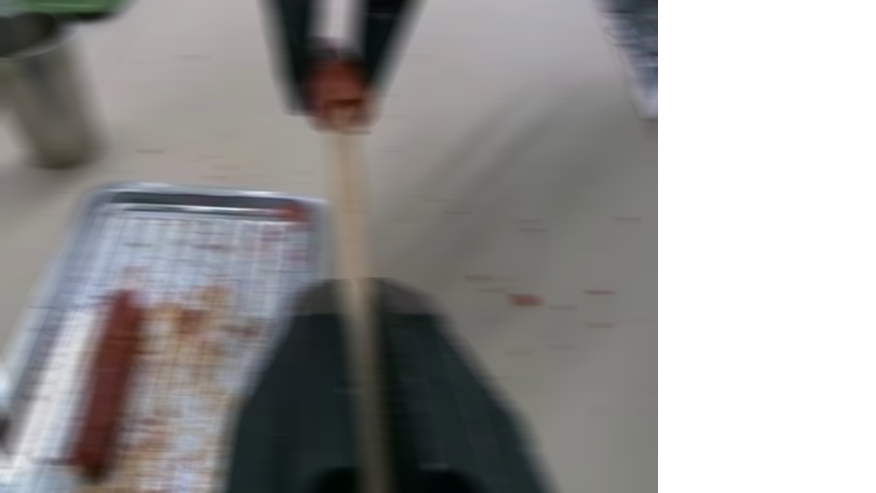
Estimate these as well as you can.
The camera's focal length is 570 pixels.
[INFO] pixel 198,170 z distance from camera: 14.4 inches
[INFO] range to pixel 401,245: 12.3 inches
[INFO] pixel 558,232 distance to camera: 12.4 inches
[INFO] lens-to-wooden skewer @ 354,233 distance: 4.2 inches
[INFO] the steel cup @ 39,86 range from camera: 13.3 inches
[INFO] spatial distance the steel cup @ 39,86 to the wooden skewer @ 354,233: 12.1 inches
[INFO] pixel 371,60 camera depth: 6.7 inches
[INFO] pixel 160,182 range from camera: 14.2 inches
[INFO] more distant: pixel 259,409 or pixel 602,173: pixel 602,173
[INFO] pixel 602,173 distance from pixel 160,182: 10.8 inches
